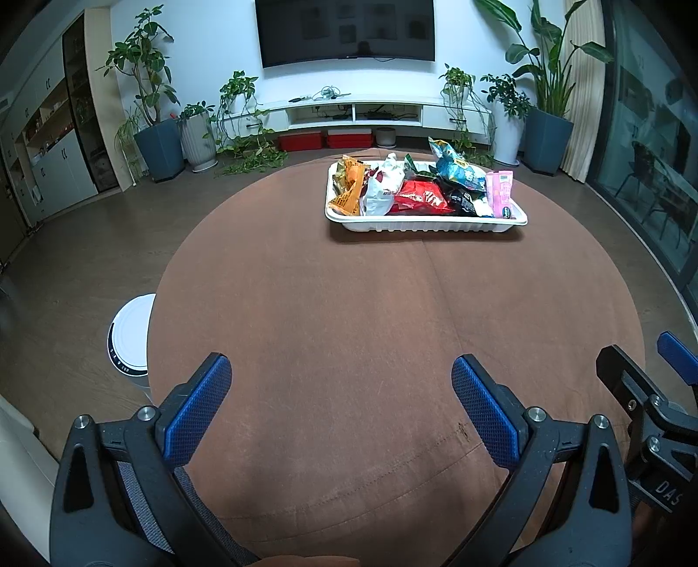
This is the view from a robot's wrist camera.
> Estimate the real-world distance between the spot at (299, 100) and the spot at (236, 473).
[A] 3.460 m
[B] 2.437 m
[B]
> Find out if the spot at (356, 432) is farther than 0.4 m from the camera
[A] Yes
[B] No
[B]
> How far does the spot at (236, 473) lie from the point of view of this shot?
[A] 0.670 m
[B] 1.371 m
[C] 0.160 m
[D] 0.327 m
[C]
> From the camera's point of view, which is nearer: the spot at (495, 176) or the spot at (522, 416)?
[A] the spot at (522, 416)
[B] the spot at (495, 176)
[A]
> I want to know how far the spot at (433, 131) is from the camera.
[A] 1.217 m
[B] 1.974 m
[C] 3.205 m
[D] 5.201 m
[B]
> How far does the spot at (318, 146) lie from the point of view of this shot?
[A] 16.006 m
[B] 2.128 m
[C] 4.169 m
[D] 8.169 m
[B]
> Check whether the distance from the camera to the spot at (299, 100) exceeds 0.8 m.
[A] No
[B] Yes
[B]
